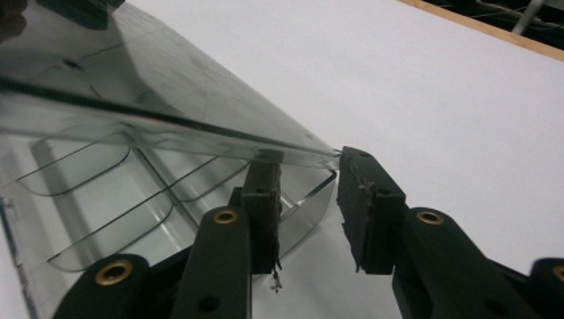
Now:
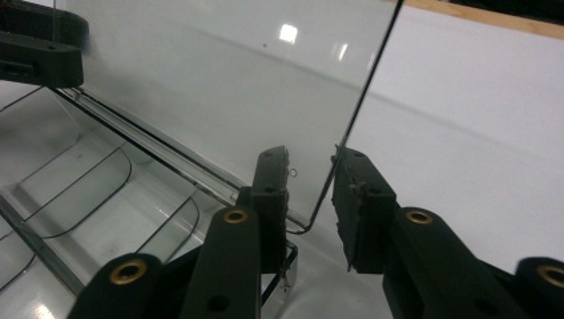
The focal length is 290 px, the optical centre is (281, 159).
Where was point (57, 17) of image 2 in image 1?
moved
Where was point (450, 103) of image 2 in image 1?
[488, 114]
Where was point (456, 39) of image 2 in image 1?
[509, 62]
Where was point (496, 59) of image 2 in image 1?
[544, 85]
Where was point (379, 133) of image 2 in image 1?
[417, 126]
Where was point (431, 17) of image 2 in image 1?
[488, 41]
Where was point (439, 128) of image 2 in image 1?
[473, 132]
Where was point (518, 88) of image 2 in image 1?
[559, 113]
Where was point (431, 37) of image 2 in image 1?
[484, 57]
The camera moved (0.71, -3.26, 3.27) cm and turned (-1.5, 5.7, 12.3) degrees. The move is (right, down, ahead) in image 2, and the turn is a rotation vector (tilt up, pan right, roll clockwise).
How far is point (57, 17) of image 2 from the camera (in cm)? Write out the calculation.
In image 1: it moved, so can't triangulate
Estimated depth ≈ 16.4 cm
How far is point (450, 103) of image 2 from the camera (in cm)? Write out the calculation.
In image 1: (488, 114)
Lens distortion: small
With the camera's turn undone = (488, 114) rotated by (1.5, -5.7, -12.3) degrees = (435, 71)
Shift in y = 71 - 103 = -32 px
Pixels from centre = 71 - 159 = -88 px
Depth = (focal length * move down - pixels from centre * move ahead) / shift = (290 * (-3.26) - (-88) * 3.27) / (-32) = (-945.4 - (-287.76)) / (-32) = -657.64 / (-32) = 20.6 cm
